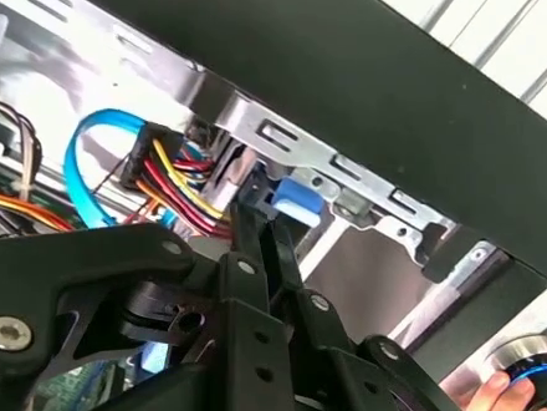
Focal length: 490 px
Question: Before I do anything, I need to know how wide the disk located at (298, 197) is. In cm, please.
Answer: 1.1

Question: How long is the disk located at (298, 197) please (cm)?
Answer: 1.7

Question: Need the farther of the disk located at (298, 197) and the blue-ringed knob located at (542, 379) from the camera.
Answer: blue-ringed knob

